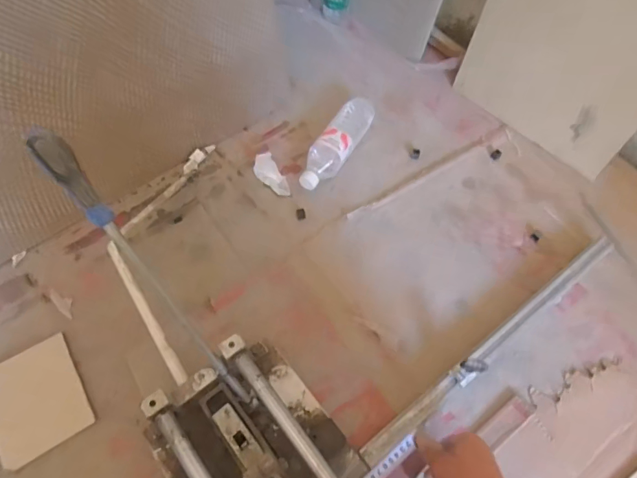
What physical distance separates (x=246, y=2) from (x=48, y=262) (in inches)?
21.09

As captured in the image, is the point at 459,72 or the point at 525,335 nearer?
the point at 525,335

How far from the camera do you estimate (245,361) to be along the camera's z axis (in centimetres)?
49.6

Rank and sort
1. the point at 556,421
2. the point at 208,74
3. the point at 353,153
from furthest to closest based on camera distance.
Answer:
the point at 353,153, the point at 208,74, the point at 556,421

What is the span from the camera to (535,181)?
0.780 meters

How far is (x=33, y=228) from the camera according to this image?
671 mm

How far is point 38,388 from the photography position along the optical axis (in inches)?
22.56

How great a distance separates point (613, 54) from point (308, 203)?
1.813 feet

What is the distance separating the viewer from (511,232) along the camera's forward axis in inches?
28.25

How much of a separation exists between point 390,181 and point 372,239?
13.1cm

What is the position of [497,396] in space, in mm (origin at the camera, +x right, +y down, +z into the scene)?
(255, 224, 577)

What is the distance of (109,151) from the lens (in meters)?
0.672

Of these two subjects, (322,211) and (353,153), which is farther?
(353,153)

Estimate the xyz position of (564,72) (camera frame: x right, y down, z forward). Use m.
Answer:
(0.436, -0.293, 0.727)

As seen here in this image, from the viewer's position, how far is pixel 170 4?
2.021 ft

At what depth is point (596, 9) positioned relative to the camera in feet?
2.165

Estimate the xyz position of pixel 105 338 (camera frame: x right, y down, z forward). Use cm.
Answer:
(-31.6, 14.8, 61.8)

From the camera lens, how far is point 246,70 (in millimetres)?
762

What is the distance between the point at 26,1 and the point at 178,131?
0.264 metres

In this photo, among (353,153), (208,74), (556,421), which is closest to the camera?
(556,421)

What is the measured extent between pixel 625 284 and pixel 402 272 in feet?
1.152

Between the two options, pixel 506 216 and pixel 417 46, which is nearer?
pixel 506 216

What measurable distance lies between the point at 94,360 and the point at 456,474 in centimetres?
50.6
